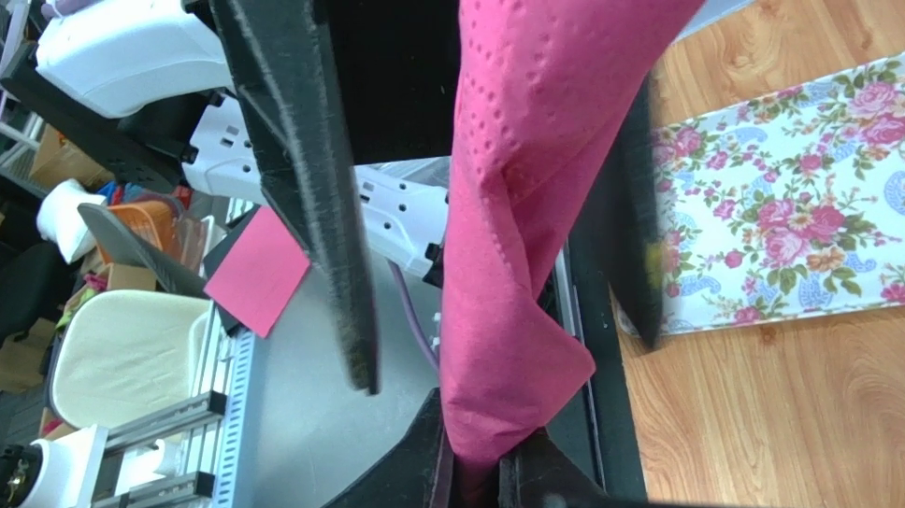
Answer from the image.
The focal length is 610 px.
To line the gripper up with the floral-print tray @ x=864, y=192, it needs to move 29.5 centimeters to the right.
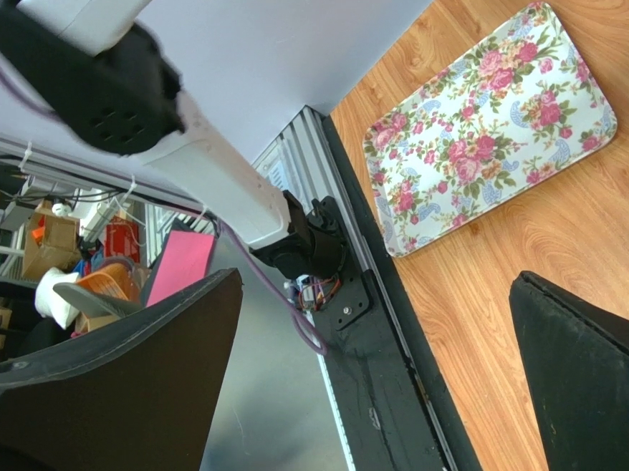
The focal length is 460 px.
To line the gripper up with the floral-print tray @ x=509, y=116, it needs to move 15.6 centimeters to the right.
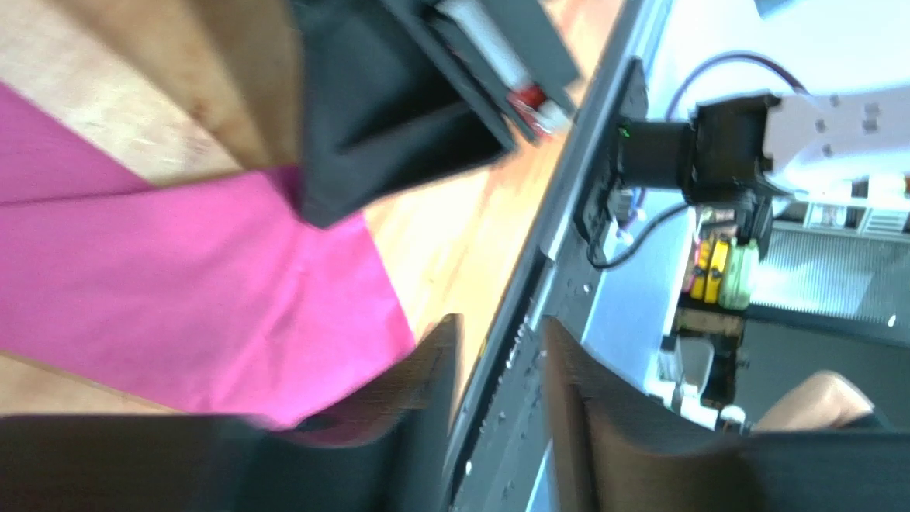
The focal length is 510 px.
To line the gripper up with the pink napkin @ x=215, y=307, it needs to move 8.9 centimeters to the left.
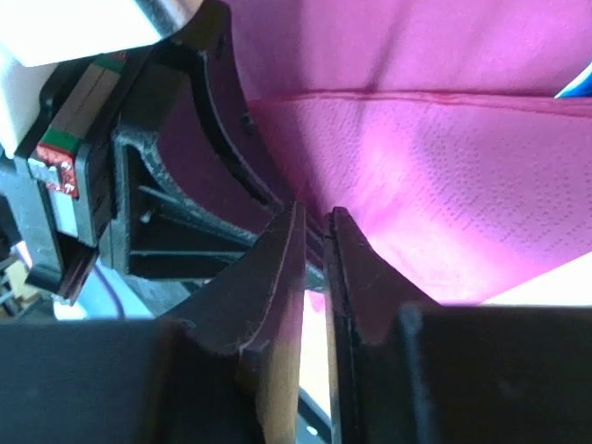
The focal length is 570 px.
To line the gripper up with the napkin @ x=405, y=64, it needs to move 2.5 centimeters to the right.
